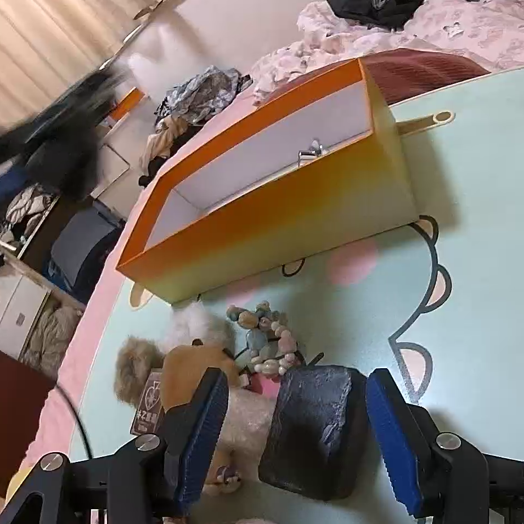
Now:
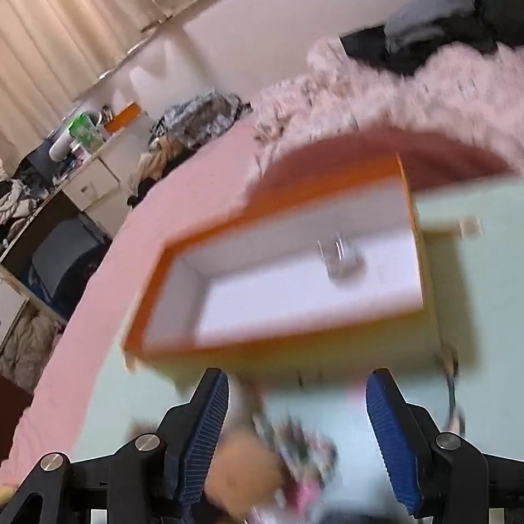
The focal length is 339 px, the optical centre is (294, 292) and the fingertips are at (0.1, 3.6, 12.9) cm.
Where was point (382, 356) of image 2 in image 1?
[359, 231]
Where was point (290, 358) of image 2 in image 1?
[272, 242]
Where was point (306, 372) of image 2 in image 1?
[289, 262]
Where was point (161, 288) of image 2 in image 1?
[156, 215]
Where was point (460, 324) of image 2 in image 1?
[437, 197]
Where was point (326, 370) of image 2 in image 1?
[307, 254]
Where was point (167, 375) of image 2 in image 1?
[166, 300]
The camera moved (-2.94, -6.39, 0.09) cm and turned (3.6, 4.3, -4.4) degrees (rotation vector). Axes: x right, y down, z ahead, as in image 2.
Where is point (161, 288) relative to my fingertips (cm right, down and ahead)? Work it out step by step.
Match in image 1: (156, 215)
Lens distortion: too large to triangulate
Depth ≈ 31.0 cm
Right of the camera ≈ -12.8 cm
Down from the camera ≈ -0.4 cm
Offset = (right, down, depth) - fingertips = (-12.8, -0.4, 31.0) - (0.1, 3.6, 12.9) = (-12.9, -4.0, 18.1) cm
Between the fingers? no
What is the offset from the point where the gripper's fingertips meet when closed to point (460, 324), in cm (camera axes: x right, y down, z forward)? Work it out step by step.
Match in image 1: (437, 197)
Lens distortion: too large to triangulate
Depth ≈ 20.1 cm
Right of the camera ≈ 10.8 cm
Down from the camera ≈ 2.1 cm
Offset = (right, down, depth) - fingertips = (10.8, 2.1, 20.1) - (0.1, 3.6, 12.9) = (10.7, -1.5, 7.2) cm
Between the fingers? no
